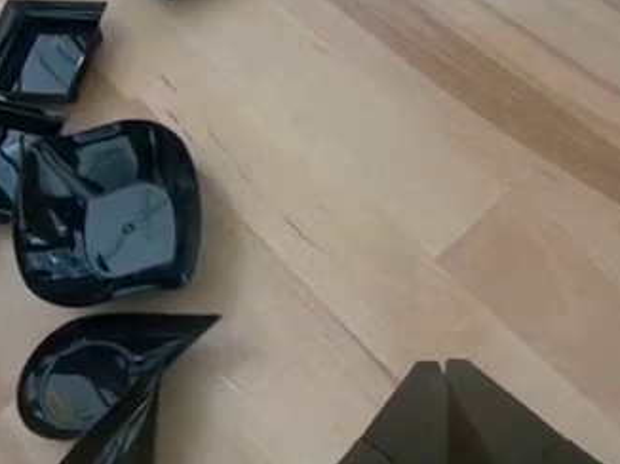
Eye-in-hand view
Which side edge of the frame is the black dish at [109, 189] closest to: right or left?
Answer: left
If the arm reached for the image centre instead of the square plate at [44, 38], which way would it be off from the square plate at [44, 38], right or left?
Answer: right
